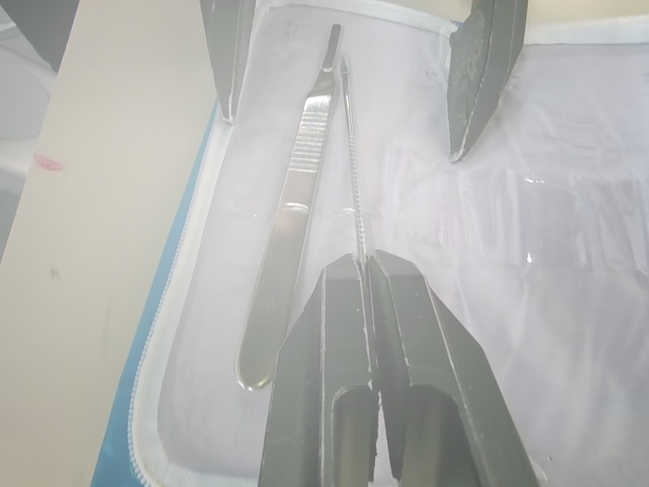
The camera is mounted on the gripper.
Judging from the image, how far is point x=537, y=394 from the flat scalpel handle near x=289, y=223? 8.8 centimeters
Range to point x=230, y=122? 13.0 centimeters
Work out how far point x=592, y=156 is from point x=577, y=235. 3.3 centimeters
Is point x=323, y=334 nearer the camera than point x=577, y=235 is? yes
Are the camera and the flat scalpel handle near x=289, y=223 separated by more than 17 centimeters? no
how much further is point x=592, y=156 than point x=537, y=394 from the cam 3.0 centimeters
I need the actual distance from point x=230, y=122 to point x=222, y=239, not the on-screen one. 3.9 centimeters
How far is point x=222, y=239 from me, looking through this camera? 12.3 centimeters
